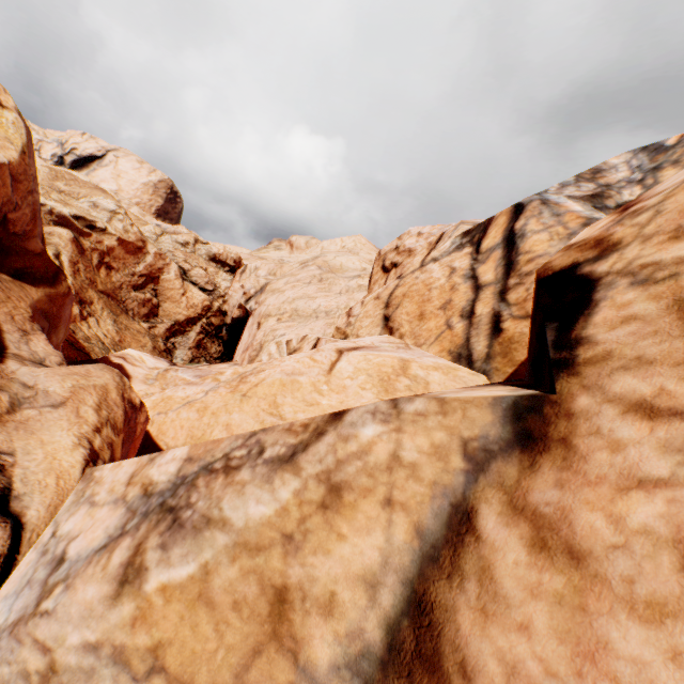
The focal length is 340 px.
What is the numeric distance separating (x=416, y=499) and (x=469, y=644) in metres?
1.05

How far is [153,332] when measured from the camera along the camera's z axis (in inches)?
945

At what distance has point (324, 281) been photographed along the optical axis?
22.5 metres

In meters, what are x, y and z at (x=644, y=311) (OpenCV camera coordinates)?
(2.64, -0.27, 2.98)

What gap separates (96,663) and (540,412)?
4.78 meters

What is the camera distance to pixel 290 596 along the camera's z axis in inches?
127

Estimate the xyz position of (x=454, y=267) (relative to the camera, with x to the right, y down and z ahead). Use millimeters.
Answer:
(4198, -2766, 12734)

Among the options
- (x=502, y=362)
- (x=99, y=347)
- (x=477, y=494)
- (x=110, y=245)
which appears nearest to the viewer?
(x=477, y=494)

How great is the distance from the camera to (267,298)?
21516 mm

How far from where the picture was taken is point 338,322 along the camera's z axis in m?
17.5

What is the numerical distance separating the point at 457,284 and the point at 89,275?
1982 centimetres

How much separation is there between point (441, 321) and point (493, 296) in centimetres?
182

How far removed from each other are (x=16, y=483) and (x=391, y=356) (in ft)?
28.9

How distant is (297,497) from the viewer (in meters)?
3.59

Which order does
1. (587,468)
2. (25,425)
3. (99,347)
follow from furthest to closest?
(99,347), (25,425), (587,468)

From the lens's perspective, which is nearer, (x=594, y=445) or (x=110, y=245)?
(x=594, y=445)

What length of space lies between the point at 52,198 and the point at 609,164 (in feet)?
88.1

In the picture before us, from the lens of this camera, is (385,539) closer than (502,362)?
Yes

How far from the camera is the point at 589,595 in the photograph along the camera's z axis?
2021 mm

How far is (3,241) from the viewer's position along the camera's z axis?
301 inches

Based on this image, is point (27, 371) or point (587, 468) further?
point (27, 371)

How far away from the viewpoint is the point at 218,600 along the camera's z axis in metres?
3.30

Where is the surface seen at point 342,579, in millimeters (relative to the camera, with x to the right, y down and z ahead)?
(5, 2188, 3146)
